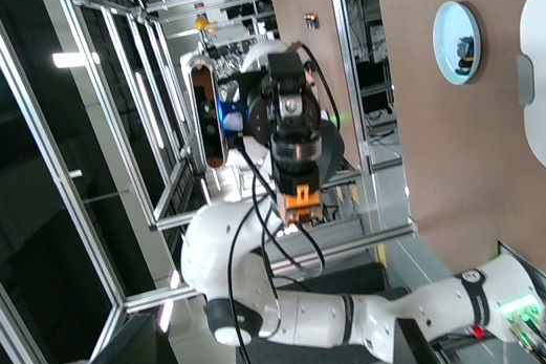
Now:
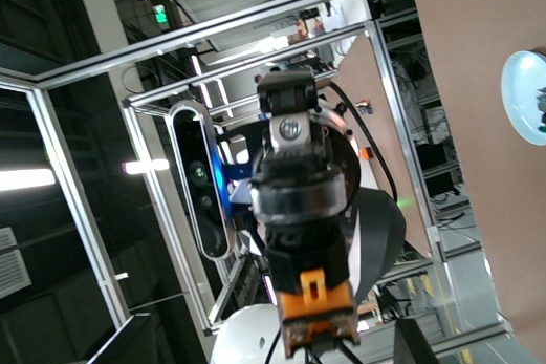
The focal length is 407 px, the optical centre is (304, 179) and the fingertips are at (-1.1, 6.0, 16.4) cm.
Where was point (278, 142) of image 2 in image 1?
[284, 113]
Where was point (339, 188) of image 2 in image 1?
[318, 144]
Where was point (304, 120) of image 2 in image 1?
[299, 99]
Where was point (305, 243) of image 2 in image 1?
[300, 171]
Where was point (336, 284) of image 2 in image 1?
[313, 192]
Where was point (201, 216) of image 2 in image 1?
[206, 140]
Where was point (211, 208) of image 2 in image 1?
[213, 134]
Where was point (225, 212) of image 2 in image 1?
[223, 137]
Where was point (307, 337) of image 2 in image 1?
[296, 218]
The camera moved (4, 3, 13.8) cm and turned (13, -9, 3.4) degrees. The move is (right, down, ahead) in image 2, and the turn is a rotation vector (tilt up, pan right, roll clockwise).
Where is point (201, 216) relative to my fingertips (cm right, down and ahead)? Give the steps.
In image 1: (206, 140)
Lens distortion: small
Without the rotation = (206, 140) rotated by (-13, 9, -3.4) degrees = (272, 237)
Disparity in x = 272 - 201 = 71 px
Pixels from centre = 272 - 304 = -32 px
Depth = (focal length * move right - pixels from centre * move ahead) / disparity = (407 * 4 - (-32) * 13.8) / 71 = (1628 - (-441.6)) / 71 = 2069.6 / 71 = 29.1 cm
Right of the camera = (x - centre x) * depth / focal length = (201 - 304) * 29.1 / 407 = -7.4 cm
Down from the camera = (y - centre y) * depth / focal length = (216 - 179) * 29.1 / 407 = 2.6 cm
From the fingertips = (right, down, depth) - fingertips = (-7.4, 2.6, 29.1) - (-1.1, 6.0, 16.4) = (-6.3, -3.4, 12.7) cm
Would closing now pinch that exact spot? no
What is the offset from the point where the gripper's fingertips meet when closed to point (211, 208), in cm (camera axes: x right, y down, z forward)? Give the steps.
In image 1: (213, 134)
Lens distortion: small
Without the rotation = (213, 134) rotated by (-13, 9, -3.4) degrees = (279, 230)
Disparity in x = 279 - 211 = 68 px
Pixels from centre = 279 - 304 = -25 px
Depth = (focal length * move right - pixels from centre * move ahead) / disparity = (407 * 4 - (-25) * 13.8) / 68 = (1628 - (-345)) / 68 = 1973 / 68 = 29.0 cm
Right of the camera = (x - centre x) * depth / focal length = (211 - 304) * 29.0 / 407 = -6.6 cm
Down from the camera = (y - centre y) * depth / focal length = (208 - 179) * 29.0 / 407 = 2.1 cm
From the fingertips = (right, down, depth) - fingertips = (-6.6, 2.1, 29.0) - (-1.1, 6.0, 16.4) = (-5.5, -3.9, 12.6) cm
Would closing now pinch that exact spot? no
